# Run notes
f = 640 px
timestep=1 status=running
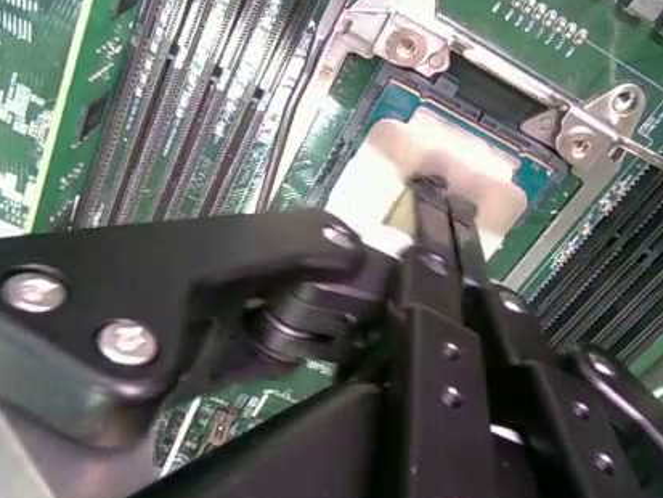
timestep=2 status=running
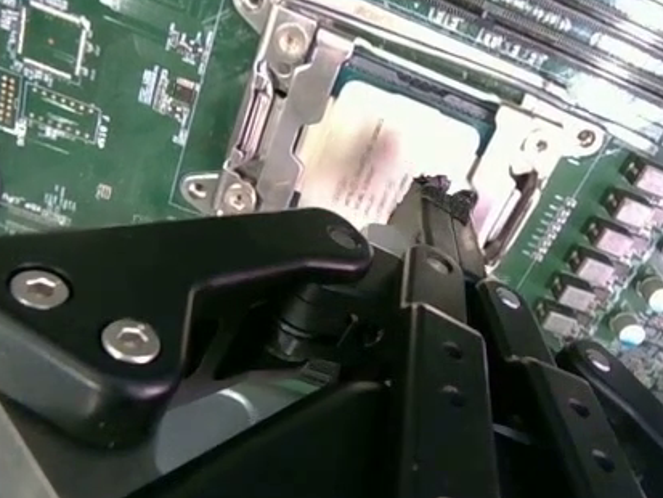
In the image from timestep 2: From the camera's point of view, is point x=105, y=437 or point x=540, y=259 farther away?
point x=540, y=259

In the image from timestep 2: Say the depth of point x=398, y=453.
7.0 cm

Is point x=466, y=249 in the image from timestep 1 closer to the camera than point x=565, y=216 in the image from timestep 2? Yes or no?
yes

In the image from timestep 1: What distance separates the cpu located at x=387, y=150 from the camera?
14.7 cm

